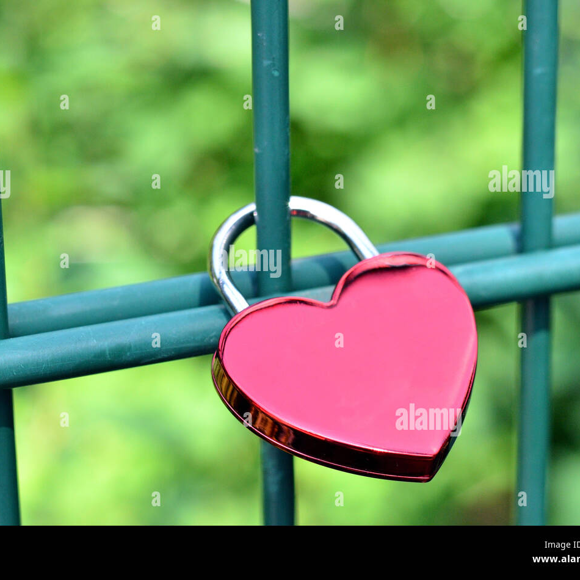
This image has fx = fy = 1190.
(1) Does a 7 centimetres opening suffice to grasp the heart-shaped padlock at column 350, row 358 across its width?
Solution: Yes.
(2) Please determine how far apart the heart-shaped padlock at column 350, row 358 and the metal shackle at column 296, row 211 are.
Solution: 3.4 centimetres.
